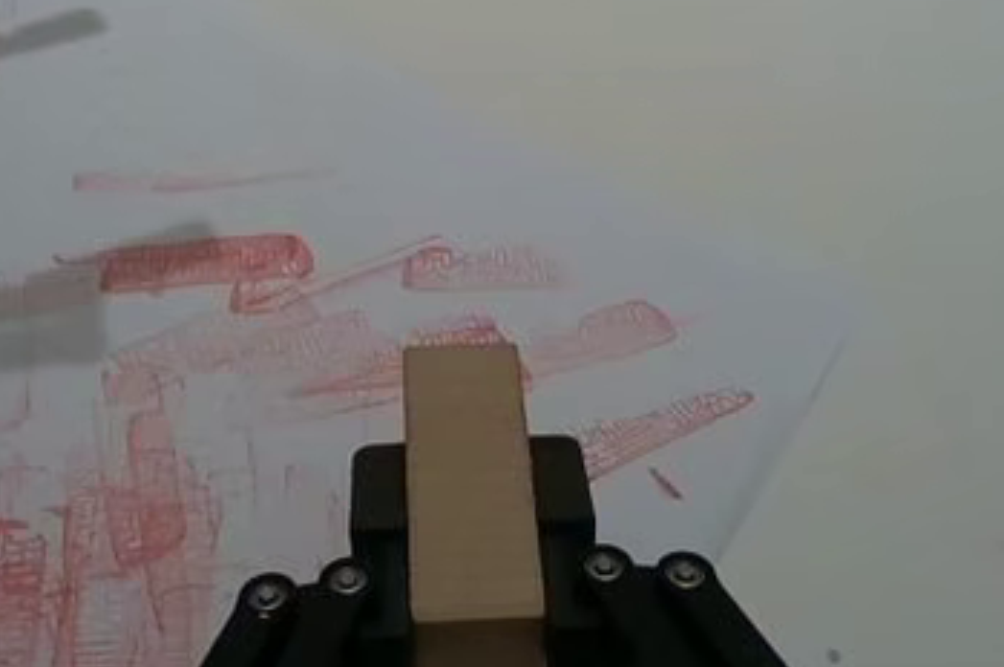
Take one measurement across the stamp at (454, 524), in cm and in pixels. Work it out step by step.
Physical size ≈ 1.7 cm
Opposite edges: (407, 526), (537, 522)
Size in the image = √((537 − 407)² + (526 − 522)²) = 130 px
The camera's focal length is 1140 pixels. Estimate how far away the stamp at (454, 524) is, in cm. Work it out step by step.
Depth = focal length × physical size / size in the image = 1140 × 1.7 / 130 = 14.9 cm
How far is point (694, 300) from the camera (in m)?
0.226
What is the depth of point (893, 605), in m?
0.182
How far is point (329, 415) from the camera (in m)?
0.202
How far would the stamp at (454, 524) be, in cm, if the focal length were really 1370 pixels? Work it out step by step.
Depth = focal length × physical size / size in the image = 1370 × 1.7 / 130 = 17.9 cm
